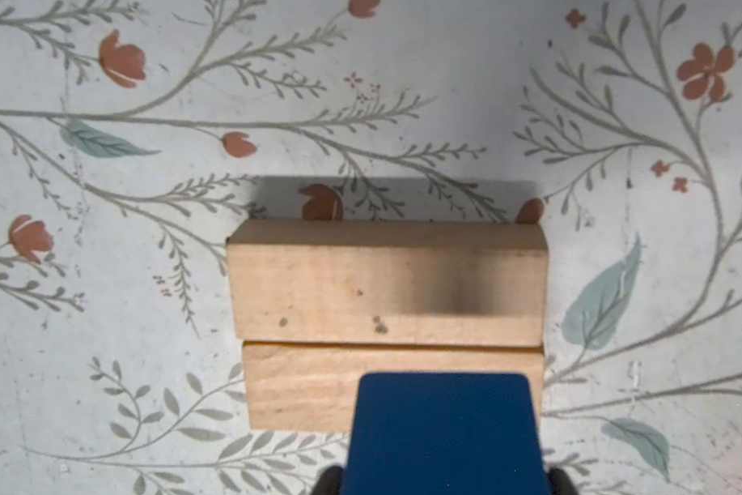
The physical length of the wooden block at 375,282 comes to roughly seven centimetres.
